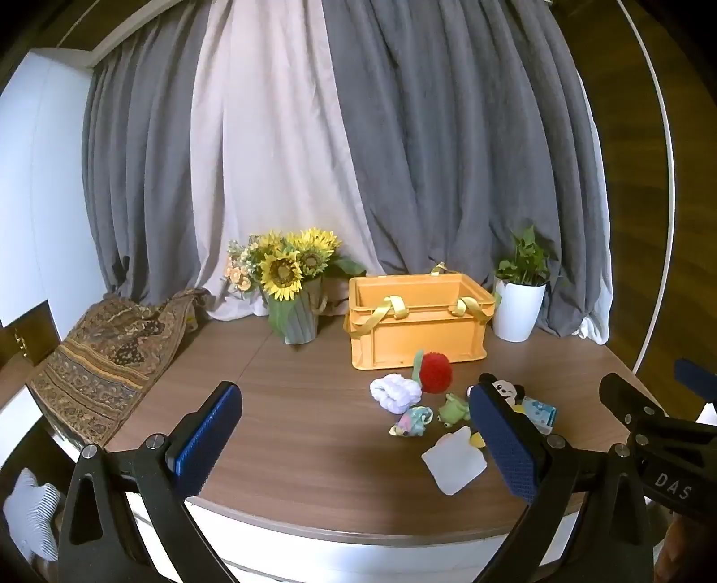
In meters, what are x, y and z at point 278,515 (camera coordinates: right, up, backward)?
(-0.096, -0.266, -0.266)

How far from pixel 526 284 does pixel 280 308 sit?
1.845 ft

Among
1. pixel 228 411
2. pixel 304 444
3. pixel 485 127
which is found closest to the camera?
pixel 228 411

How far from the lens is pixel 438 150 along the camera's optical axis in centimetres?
59.6

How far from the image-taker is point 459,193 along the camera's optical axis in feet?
2.06

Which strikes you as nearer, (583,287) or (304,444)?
(304,444)

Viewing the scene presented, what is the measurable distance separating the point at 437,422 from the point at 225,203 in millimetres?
756

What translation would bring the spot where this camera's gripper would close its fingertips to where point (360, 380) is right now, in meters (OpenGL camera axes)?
(0.012, -0.112, -0.395)

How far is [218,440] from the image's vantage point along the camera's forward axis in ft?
0.26

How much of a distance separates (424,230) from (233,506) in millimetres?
708

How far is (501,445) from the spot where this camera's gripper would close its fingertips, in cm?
7.6

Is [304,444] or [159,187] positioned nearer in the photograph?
[304,444]

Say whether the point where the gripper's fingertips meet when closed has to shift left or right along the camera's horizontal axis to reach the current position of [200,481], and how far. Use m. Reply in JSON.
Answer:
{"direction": "left", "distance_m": 0.048}

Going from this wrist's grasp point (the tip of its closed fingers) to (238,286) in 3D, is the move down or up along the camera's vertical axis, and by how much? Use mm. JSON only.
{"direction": "up", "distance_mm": 73}

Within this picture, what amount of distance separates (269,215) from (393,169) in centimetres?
33.5

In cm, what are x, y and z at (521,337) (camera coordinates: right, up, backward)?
(41.5, -8.1, -59.7)

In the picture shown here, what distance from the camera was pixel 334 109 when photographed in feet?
1.98

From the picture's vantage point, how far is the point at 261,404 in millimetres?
470

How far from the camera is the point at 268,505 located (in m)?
0.28

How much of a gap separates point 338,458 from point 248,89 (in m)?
0.85

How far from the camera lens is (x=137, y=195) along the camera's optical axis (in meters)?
0.64

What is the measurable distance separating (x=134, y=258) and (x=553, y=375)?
1267mm

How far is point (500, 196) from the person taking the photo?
2.055 feet

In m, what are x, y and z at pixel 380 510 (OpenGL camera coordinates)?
(0.032, -0.254, -0.273)

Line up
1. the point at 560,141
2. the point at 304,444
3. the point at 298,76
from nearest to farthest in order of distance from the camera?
the point at 304,444 → the point at 560,141 → the point at 298,76

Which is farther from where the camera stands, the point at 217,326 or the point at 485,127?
the point at 217,326

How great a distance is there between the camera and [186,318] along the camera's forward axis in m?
0.71
